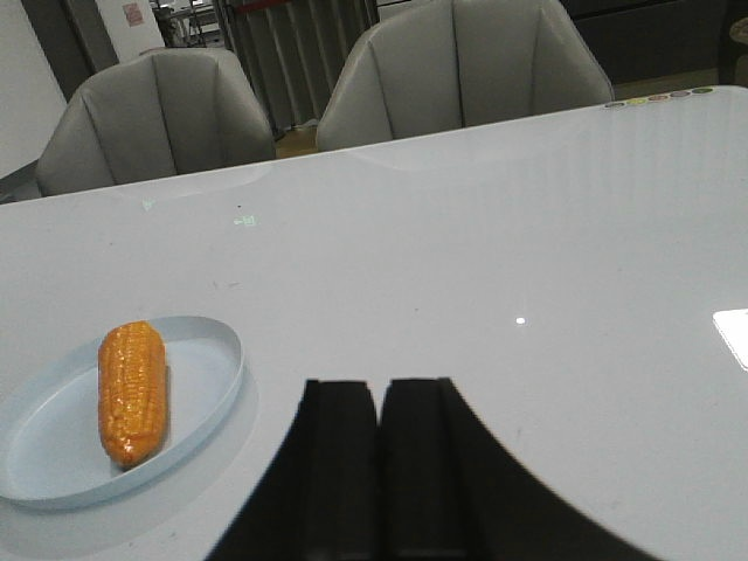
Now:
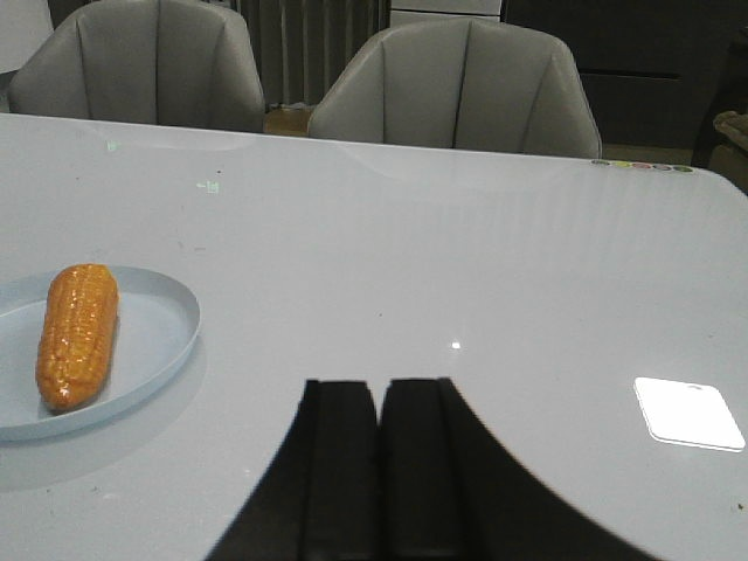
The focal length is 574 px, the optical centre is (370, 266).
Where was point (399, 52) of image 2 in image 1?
[388, 46]
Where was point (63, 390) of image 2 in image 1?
[127, 447]
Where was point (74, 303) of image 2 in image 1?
[122, 362]
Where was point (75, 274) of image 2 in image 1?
[118, 335]
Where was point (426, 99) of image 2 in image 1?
[425, 86]
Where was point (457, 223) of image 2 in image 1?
[478, 201]
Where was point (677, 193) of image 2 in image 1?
[701, 116]
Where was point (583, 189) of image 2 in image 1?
[602, 136]
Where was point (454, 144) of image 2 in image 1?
[463, 123]
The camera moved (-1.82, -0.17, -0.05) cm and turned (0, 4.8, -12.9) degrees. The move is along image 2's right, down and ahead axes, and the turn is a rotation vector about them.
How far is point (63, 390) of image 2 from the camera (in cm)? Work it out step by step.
In image 1: (127, 447)
Lens distortion: small
Without the rotation = (127, 447) rotated by (0, -4.8, 12.9) degrees = (32, 388)
Parallax in x = 32 - 63 = -31 px
Pixels from centre = 32 - 370 = -338 px
Depth = (focal length * move right - pixels from centre * move ahead) / parallax = (574 * (-1.82) - (-338) * (-0.05)) / (-31) = (-1044.68 - 16.9) / (-31) = -1061.58 / (-31) = 34.2 cm
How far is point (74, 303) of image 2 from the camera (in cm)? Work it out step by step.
In image 1: (122, 362)
Lens distortion: small
Without the rotation = (122, 362) rotated by (0, -4.8, 12.9) degrees = (47, 300)
Parallax in x = 47 - 74 = -27 px
Pixels from centre = 47 - 370 = -323 px
Depth = (focal length * move right - pixels from centre * move ahead) / parallax = (574 * (-1.82) - (-323) * (-0.05)) / (-27) = (-1044.68 - 16.15) / (-27) = -1060.83 / (-27) = 39.3 cm
